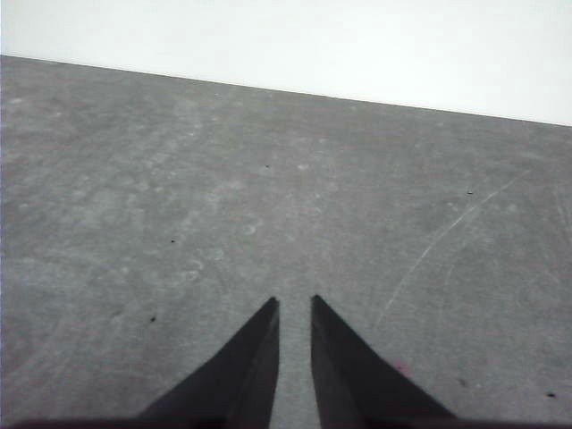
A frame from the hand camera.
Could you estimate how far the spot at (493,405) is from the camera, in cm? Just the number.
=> 23.3
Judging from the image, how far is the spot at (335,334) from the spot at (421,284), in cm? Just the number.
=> 23.7
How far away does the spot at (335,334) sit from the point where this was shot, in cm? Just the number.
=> 9.6
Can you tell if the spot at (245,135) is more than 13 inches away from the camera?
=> Yes
